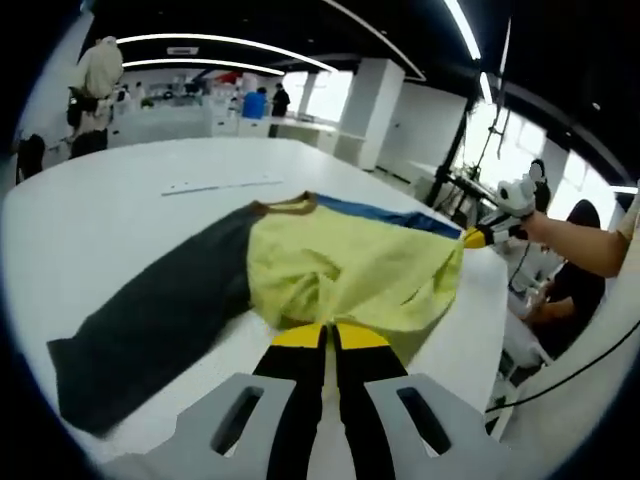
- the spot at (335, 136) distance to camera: 298 cm.
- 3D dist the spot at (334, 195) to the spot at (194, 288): 39 cm.
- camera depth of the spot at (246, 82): 429 cm.
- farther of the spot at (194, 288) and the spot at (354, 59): The spot at (354, 59).
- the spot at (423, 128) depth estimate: 379 cm.
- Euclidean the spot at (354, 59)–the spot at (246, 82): 293 cm.
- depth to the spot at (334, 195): 51 cm.
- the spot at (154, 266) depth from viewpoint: 19 cm.
